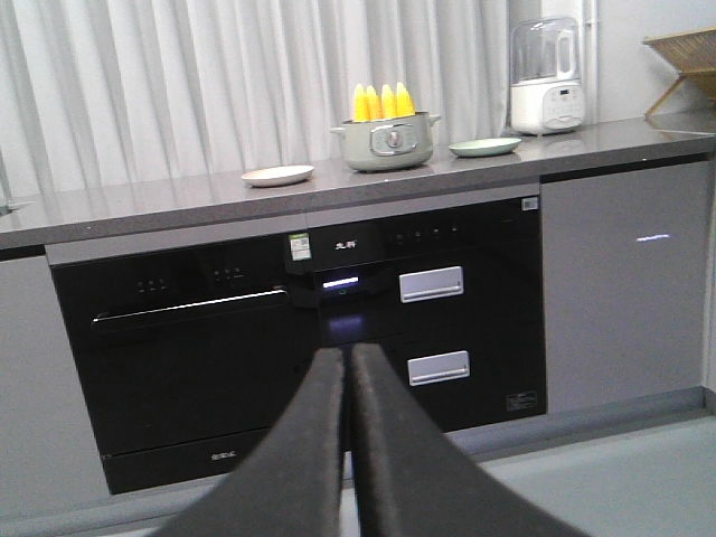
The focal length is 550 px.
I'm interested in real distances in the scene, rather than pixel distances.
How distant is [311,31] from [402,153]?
66.2 cm

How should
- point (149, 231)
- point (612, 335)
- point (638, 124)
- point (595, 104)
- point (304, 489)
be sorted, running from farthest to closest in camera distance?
1. point (595, 104)
2. point (638, 124)
3. point (612, 335)
4. point (149, 231)
5. point (304, 489)

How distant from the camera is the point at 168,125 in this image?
5.978 ft

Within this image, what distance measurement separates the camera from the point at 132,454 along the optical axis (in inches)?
55.08

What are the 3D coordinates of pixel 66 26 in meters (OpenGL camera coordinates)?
(-0.834, 0.668, -1.704)

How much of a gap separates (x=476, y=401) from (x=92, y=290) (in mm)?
1012

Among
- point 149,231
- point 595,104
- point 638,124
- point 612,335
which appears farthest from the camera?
point 595,104

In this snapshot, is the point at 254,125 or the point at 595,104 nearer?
the point at 254,125

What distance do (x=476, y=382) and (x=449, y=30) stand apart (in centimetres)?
115.2

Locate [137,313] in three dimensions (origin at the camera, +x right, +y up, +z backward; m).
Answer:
(-0.478, -0.156, -1.305)

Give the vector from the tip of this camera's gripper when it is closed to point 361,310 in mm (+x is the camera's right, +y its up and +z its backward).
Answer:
(48, -130, -1279)

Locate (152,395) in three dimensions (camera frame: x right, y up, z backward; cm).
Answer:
(-46.0, -36.0, -136.3)

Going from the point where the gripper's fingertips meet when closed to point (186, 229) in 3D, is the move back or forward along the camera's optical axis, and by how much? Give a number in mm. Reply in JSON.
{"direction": "forward", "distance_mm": 1165}

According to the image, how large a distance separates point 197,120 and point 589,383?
1.431 metres

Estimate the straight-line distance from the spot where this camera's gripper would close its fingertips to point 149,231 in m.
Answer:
1.234

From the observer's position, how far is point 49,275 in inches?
49.47

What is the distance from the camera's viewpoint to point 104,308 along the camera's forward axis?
4.247 ft

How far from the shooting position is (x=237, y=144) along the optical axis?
187.7 cm

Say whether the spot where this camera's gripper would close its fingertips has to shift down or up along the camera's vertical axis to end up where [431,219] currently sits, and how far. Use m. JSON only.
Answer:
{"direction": "up", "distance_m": 0.096}

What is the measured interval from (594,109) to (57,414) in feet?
6.300

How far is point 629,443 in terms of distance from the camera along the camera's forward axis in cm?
154.9

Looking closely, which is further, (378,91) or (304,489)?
(378,91)

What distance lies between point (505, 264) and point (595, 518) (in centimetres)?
62.1

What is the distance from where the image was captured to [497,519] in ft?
0.200

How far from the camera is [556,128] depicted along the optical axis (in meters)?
1.782

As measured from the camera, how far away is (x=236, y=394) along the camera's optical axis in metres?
1.400

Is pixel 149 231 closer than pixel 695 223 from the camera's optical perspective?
Yes
